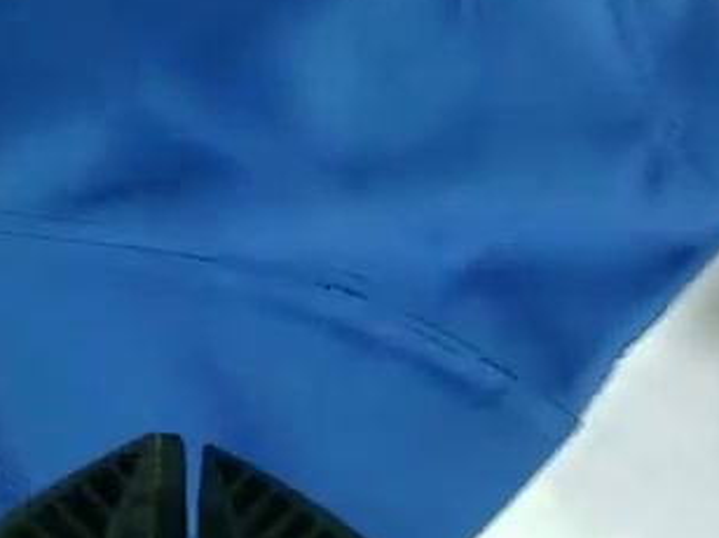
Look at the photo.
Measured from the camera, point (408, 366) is twenty-two centimetres away.
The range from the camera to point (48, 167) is twenty centimetres.
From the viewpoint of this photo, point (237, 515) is twelve centimetres away.
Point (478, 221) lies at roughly twenty-one centimetres from the camera.
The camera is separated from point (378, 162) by twenty-one centimetres.
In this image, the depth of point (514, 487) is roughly twenty-two centimetres.
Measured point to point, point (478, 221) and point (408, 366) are three centimetres apart.
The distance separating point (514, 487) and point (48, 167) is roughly twelve centimetres.
